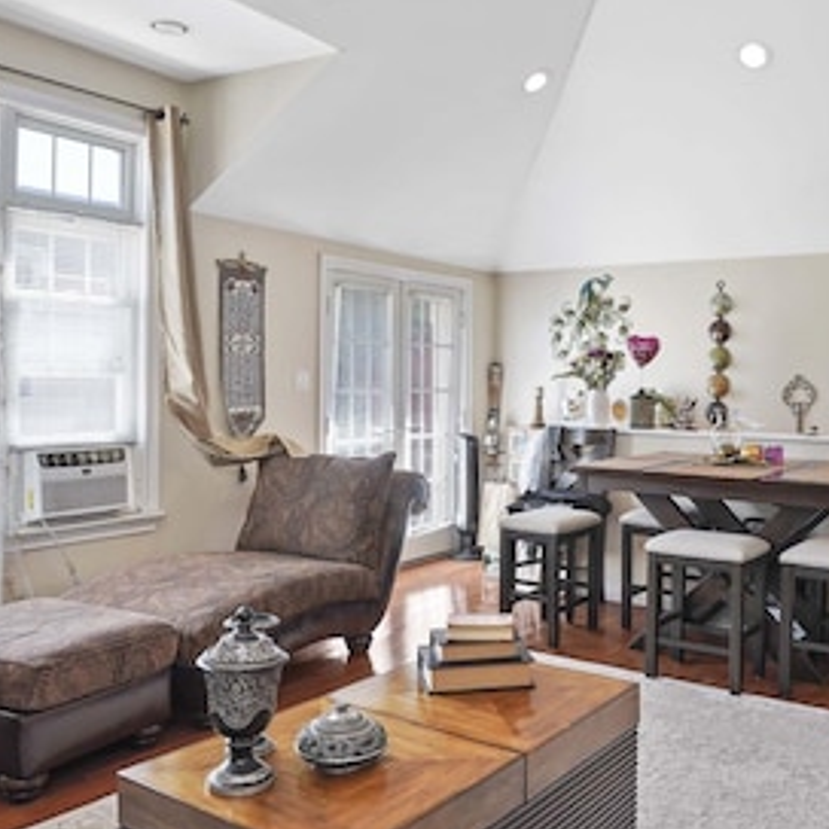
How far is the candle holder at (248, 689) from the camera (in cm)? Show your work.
Opposite edges: (242, 606), (242, 796)
True size ~ 35.8 cm
Size in pixels = 796 - 606 = 190 px
Focal length ~ 920 px
Distance = focal length * true size / size in pixels = 920 * 35.8 / 190 = 173.3 cm
